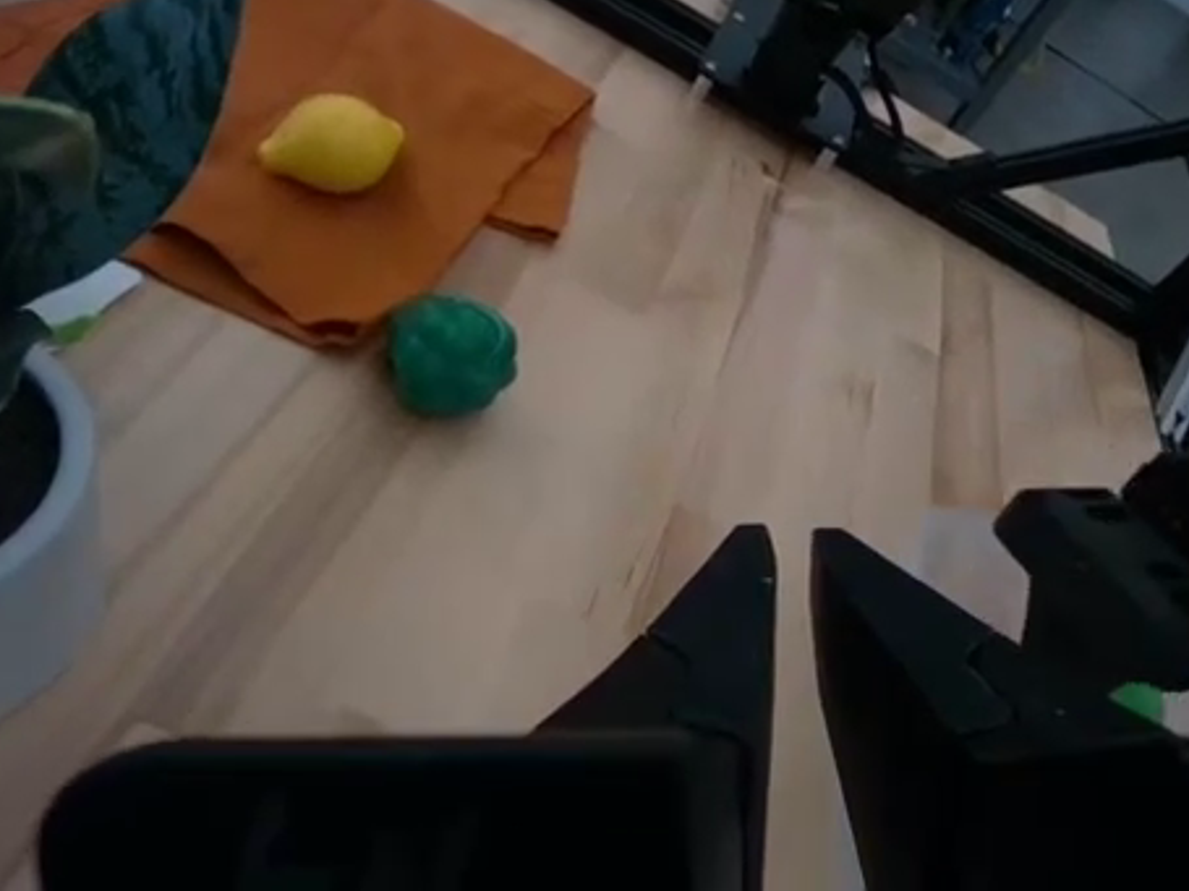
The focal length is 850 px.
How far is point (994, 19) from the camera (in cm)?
329.4
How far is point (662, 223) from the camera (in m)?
0.507
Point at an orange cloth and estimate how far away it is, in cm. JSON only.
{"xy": [307, 259], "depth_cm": 36.2}
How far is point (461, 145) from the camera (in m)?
0.450
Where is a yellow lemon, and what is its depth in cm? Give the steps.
Pixel: (330, 147)
Endpoints: (310, 185), (353, 98)
Apparent size = √((353 − 310)² + (185 − 98)²) = 97 px
Physical size ≈ 4.4 cm
Depth = focal length × physical size ÷ apparent size = 850 × 4.4 ÷ 97 = 38.6 cm
